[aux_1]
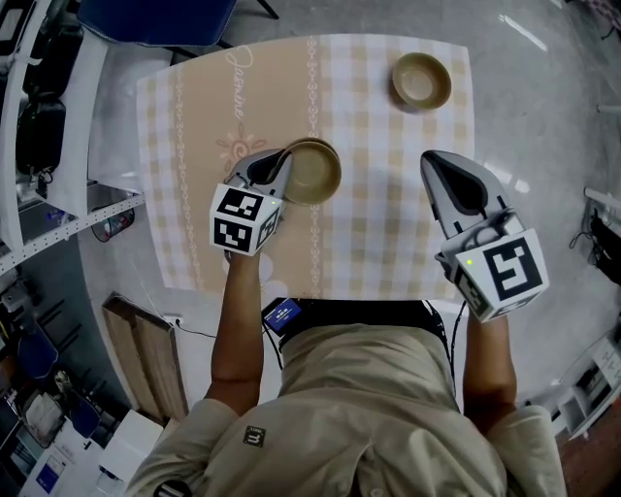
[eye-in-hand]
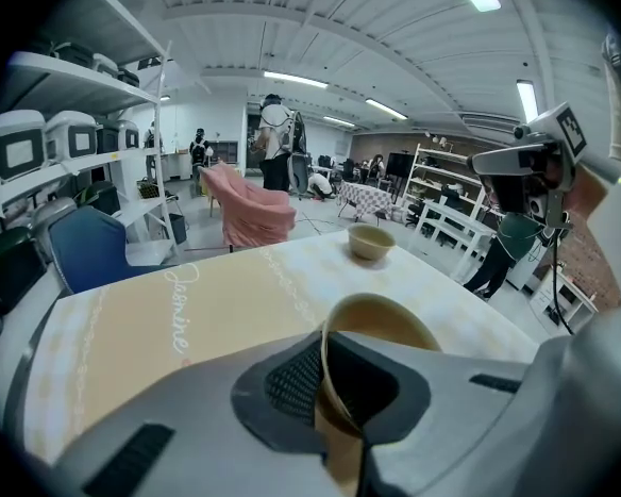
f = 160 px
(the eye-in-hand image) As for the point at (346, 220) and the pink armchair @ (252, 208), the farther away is the point at (346, 220).
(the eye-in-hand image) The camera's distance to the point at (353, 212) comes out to 3.42m.
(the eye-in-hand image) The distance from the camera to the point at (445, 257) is 2.22m.
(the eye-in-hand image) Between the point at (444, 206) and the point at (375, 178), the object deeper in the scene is the point at (375, 178).
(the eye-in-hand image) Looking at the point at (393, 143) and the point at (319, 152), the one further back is the point at (319, 152).
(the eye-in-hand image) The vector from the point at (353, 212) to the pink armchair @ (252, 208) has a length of 2.78m.
